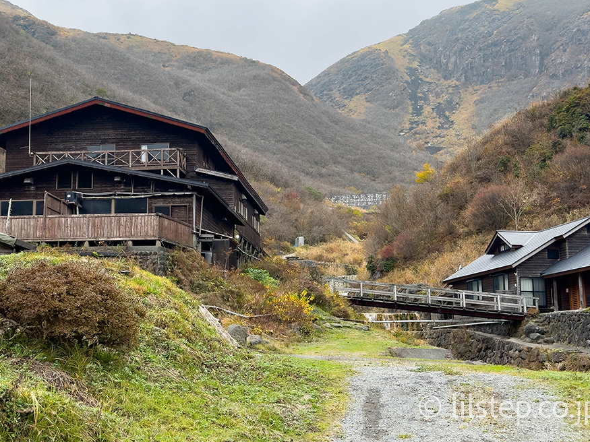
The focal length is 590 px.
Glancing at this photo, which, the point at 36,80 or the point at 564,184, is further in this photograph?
the point at 36,80

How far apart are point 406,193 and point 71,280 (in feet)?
163

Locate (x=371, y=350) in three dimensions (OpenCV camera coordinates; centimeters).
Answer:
(279, 473, 2157)

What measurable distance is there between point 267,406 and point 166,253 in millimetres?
15271

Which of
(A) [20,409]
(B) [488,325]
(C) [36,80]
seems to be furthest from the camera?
(C) [36,80]

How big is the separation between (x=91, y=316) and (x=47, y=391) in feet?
6.07

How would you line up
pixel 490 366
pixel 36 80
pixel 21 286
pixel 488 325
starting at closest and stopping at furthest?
1. pixel 21 286
2. pixel 490 366
3. pixel 488 325
4. pixel 36 80

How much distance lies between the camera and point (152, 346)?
1192 centimetres

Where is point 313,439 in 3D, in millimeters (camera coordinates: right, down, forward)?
(287, 3438, 9291)

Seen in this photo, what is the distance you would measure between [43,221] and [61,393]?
744 inches

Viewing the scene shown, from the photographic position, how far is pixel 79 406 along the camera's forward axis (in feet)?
25.9

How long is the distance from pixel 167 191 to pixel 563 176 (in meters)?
28.9

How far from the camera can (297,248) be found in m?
56.3

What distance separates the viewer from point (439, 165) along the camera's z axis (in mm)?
66616

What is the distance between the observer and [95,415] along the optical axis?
7.93m

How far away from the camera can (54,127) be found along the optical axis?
36446mm

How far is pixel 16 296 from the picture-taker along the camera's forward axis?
9445mm

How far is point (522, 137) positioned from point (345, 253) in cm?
1882

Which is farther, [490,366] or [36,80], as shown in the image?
[36,80]

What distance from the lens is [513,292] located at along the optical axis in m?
30.8

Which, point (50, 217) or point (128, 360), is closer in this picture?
point (128, 360)

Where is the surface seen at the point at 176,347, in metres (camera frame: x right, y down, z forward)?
(-2.45, 2.61, 12.21)

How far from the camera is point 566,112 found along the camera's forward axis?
4706 centimetres
